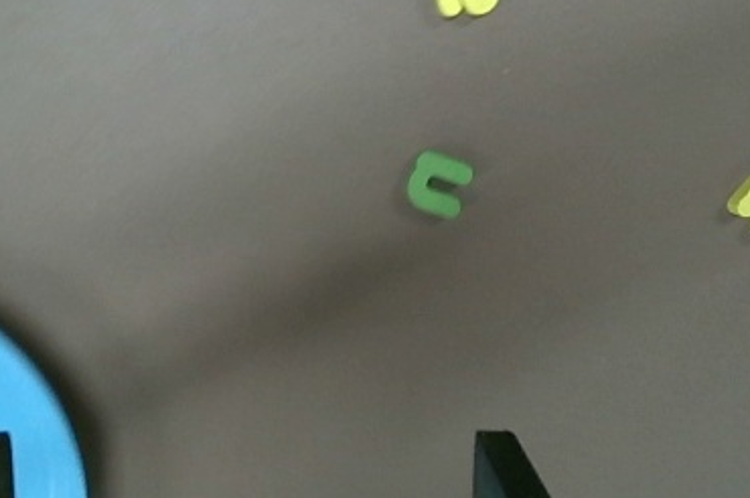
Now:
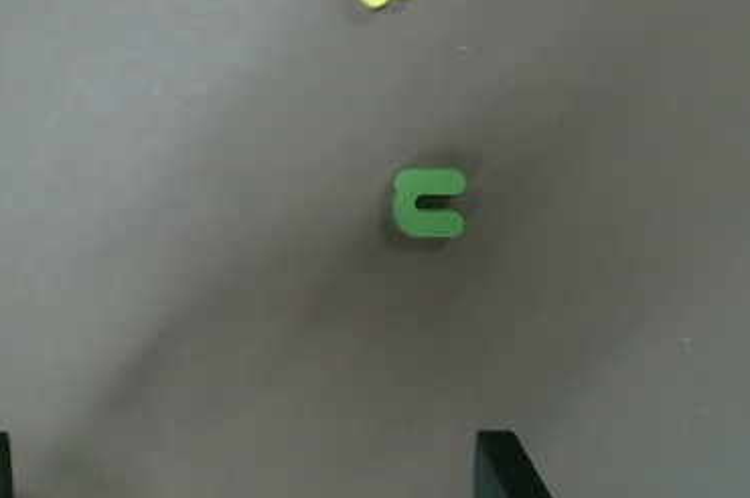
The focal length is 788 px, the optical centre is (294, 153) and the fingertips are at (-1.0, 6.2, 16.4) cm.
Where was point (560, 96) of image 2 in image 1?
[568, 134]
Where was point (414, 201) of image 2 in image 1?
[426, 179]
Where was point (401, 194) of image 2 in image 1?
[418, 170]
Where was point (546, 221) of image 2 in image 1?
[524, 229]
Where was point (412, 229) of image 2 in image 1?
[418, 202]
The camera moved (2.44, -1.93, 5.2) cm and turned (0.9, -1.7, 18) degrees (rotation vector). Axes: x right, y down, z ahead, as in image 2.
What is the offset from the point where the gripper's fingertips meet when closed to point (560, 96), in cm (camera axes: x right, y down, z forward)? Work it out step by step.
In image 1: (568, 134)
Lens distortion: small
Without the rotation = (568, 134) rotated by (-0.9, 1.7, -18) degrees = (576, 58)
Disparity in y = 58 - 96 = -38 px
Pixels from centre = 58 - 153 = -95 px
Depth = (focal length * move down - pixels from centre * move ahead) / disparity = (788 * (-1.93) - (-95) * 5.2) / (-38) = (-1520.84 - (-494)) / (-38) = -1026.84 / (-38) = 27.0 cm
Right of the camera = (x - centre x) * depth / focal length = (560 - 294) * 27.0 / 788 = 9.1 cm
Down from the camera = (y - centre y) * depth / focal length = (96 - 153) * 27.0 / 788 = -2.0 cm
From the fingertips = (right, down, depth) - fingertips = (9.1, -2.0, 27.0) - (-1.0, 6.2, 16.4) = (10.1, -8.2, 10.6) cm
Would closing now pinch that exact spot? no
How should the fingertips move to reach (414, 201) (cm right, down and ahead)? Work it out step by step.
In image 1: (426, 179)
Lens distortion: small
Without the rotation = (426, 179) rotated by (-0.9, 1.7, -18) degrees = (453, 145)
Disparity in y = 145 - 201 = -56 px
Pixels from centre = 145 - 153 = -8 px
Depth = (focal length * move down - pixels from centre * move ahead) / disparity = (788 * (-1.93) - (-8) * 5.2) / (-56) = (-1520.84 - (-41.6)) / (-56) = -1479.24 / (-56) = 26.4 cm
Right of the camera = (x - centre x) * depth / focal length = (414 - 294) * 26.4 / 788 = 4.0 cm
Down from the camera = (y - centre y) * depth / focal length = (201 - 153) * 26.4 / 788 = 1.6 cm
From the fingertips = (right, down, depth) - fingertips = (4.0, 1.6, 26.4) - (-1.0, 6.2, 16.4) = (5.0, -4.6, 10.0) cm
Would closing now pinch that exact spot? no
